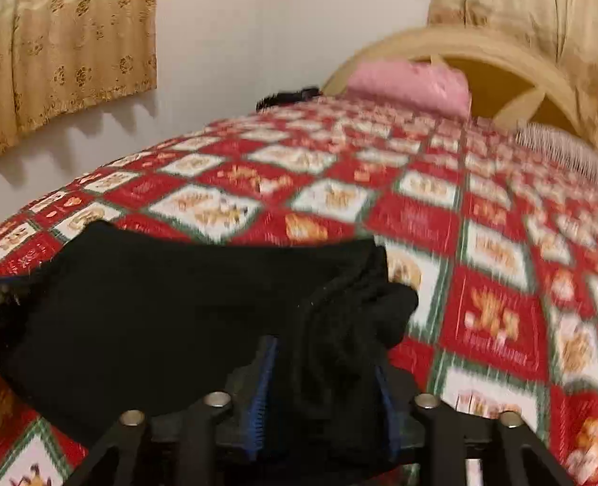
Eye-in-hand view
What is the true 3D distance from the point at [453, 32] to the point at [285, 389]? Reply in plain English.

Roughly 172.5 centimetres in a straight line.

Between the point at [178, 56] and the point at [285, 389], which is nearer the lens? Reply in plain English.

It's the point at [285, 389].

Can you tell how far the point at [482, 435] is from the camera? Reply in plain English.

Its depth is about 5.3 centimetres.

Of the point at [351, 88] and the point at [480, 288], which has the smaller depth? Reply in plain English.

Looks like the point at [480, 288].

